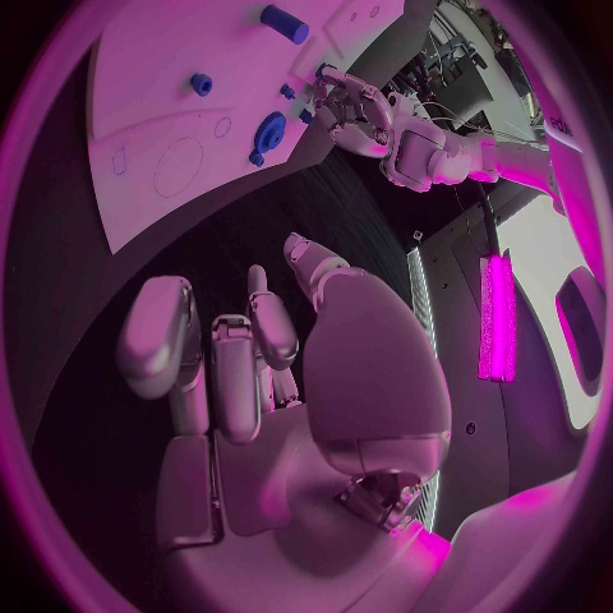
In this picture, how far from the camera is the spot at (423, 221) (cm)?
The spot at (423, 221) sits 208.6 centimetres from the camera.

Okay, the spot at (201, 188) versus the spot at (289, 142): which one's closer to the camera?
In this photo, of the spot at (201, 188) and the spot at (289, 142), the one closer to the camera is the spot at (201, 188).

Distance from camera to the spot at (433, 201) minus distance to the spot at (248, 150): what is it (cm)?
The difference in camera distance, the spot at (433, 201) minus the spot at (248, 150), is 167.0 centimetres.

How much deeper does the spot at (454, 244) sit in the image than the spot at (259, 125) (cm)?
The distance from the camera to the spot at (454, 244) minus the distance to the spot at (259, 125) comes out to 152.9 centimetres.

Between the spot at (259, 125) and the spot at (454, 244), what's the distance (cm)?
In the real scene, the spot at (259, 125) and the spot at (454, 244) are separated by 264.5 centimetres, point to point.

The spot at (248, 150) and the spot at (423, 221): distance (cm)?
A string stretched from the spot at (248, 150) to the spot at (423, 221) would measure 279.0 centimetres.

